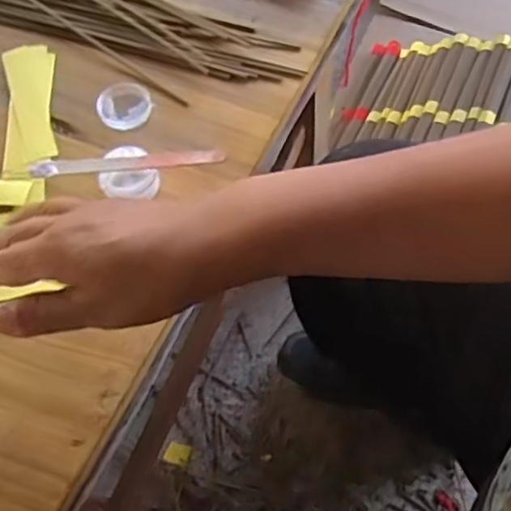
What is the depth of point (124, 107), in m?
0.465
